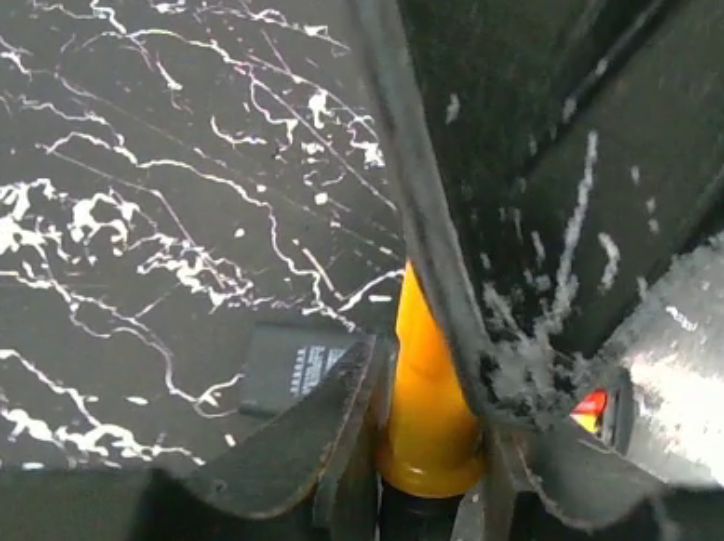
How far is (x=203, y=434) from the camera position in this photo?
377mm

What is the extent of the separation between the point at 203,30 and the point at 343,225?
6.28 inches

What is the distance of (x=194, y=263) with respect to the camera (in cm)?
40.4

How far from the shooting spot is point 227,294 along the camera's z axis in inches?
15.42

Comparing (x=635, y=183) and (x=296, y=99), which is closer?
(x=635, y=183)

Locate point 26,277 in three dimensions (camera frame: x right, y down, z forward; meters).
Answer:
(-0.192, 0.004, 0.438)

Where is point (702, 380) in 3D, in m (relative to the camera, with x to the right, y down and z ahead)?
(0.149, 0.048, 0.304)

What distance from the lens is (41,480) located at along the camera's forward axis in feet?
0.118

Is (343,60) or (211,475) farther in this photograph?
(343,60)

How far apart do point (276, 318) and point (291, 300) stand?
0.040ft

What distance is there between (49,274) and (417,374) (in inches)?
14.73

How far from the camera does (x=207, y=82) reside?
1.414 ft

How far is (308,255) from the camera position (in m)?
0.382

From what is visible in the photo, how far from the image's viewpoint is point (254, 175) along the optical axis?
404 mm

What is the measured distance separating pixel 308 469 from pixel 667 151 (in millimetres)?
51

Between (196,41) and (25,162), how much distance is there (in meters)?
0.128

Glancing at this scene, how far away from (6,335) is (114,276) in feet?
0.242

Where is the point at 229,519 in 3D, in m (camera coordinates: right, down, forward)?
(-0.008, 0.015, 0.045)

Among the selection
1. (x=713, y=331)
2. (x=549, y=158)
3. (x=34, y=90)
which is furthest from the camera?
(x=34, y=90)

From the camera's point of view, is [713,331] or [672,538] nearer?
[672,538]

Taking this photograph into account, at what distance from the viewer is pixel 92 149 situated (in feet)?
1.464

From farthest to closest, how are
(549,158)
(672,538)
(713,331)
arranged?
(713,331) → (549,158) → (672,538)

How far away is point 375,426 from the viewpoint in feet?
0.365
